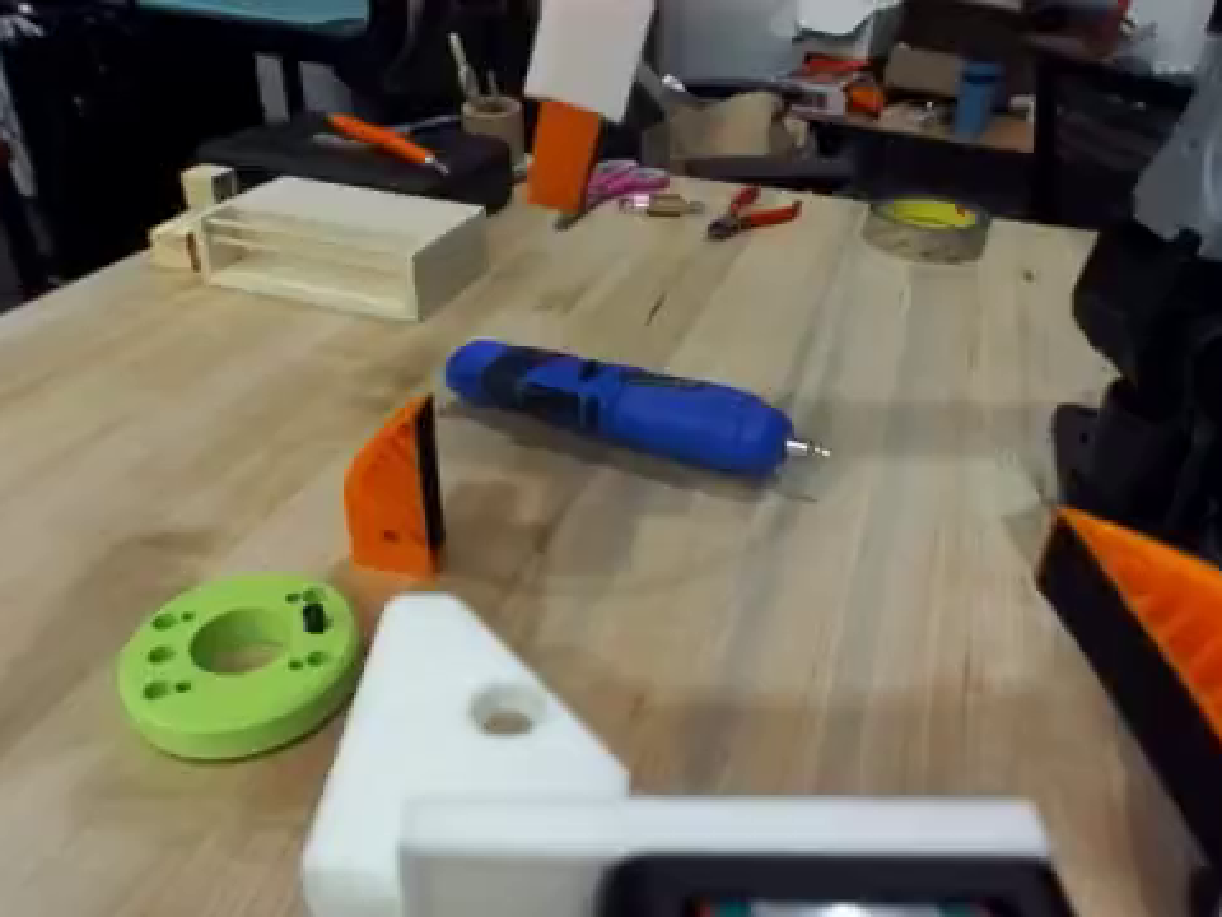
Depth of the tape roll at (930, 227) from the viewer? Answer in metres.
0.791

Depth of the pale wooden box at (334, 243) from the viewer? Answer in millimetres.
657

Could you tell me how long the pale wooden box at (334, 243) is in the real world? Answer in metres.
0.216

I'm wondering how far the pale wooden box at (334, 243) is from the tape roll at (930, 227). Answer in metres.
0.488

